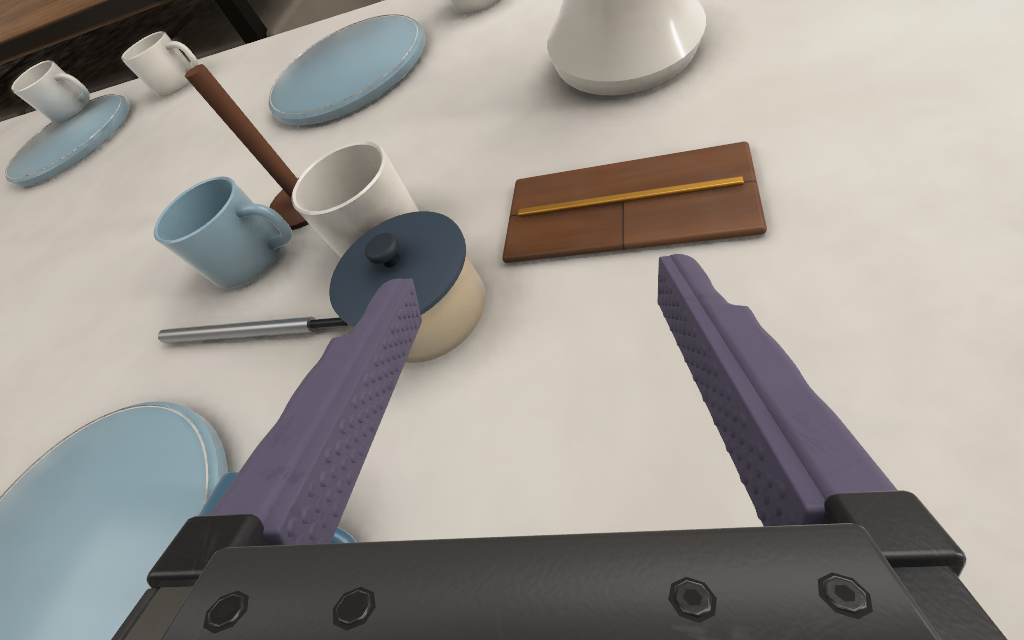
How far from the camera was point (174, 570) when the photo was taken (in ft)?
0.235

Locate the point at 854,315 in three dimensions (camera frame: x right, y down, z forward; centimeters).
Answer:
(20.9, -0.3, 30.4)

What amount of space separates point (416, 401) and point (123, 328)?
394 millimetres

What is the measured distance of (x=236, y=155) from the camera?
2.286ft

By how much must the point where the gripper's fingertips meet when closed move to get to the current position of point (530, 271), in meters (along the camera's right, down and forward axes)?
(0.007, -0.029, 0.237)

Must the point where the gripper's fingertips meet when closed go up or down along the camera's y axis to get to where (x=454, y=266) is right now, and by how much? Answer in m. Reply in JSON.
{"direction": "up", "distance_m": 0.027}

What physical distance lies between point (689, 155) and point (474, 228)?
0.635 feet

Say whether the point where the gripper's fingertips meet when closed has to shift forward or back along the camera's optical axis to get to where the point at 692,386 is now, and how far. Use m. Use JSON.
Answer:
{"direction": "forward", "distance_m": 0.142}

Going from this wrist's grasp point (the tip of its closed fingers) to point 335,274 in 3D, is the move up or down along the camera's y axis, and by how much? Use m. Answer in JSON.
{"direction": "up", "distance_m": 0.025}

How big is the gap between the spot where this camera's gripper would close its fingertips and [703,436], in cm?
17.9

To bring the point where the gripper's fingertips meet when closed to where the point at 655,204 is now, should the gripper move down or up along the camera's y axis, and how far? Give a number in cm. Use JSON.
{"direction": "up", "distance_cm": 8.1}

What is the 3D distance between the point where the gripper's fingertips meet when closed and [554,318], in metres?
0.205

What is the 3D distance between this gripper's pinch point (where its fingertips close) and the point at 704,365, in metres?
0.066

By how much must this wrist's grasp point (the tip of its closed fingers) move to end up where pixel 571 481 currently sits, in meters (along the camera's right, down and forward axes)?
(0.028, 0.107, 0.132)

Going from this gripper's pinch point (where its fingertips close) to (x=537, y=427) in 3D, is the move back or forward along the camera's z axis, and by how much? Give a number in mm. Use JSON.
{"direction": "forward", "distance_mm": 158}

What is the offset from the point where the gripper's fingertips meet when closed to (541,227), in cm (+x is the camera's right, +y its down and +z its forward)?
(1.7, -6.8, 25.0)

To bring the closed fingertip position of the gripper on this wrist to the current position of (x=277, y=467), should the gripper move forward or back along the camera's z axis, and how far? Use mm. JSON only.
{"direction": "back", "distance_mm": 76}

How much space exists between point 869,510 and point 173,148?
96.5cm

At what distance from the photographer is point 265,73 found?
84.2 cm

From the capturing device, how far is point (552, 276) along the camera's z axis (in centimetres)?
39.5
